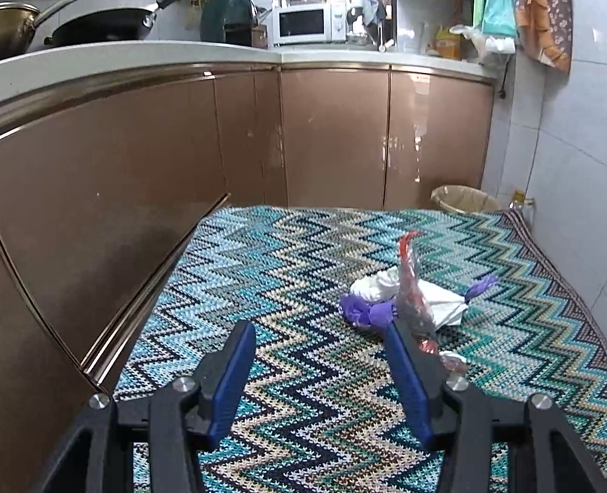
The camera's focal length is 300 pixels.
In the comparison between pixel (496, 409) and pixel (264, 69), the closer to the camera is pixel (496, 409).
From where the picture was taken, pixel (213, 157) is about 0.666 m away.
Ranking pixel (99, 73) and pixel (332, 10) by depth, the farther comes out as pixel (332, 10).
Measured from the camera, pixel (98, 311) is 0.344 m away.
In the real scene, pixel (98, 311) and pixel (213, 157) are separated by 0.445 m, point to point.
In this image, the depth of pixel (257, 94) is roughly 0.891 m.
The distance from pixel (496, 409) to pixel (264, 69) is 1.109 m.
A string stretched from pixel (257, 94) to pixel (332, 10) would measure 0.945 m.
